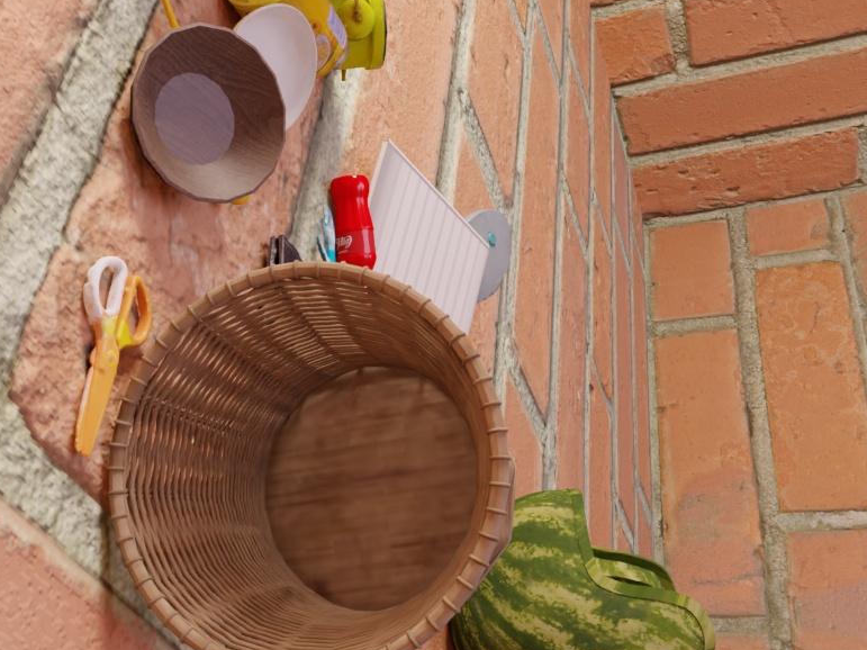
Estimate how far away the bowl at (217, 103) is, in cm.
68.4
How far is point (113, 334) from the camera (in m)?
0.587
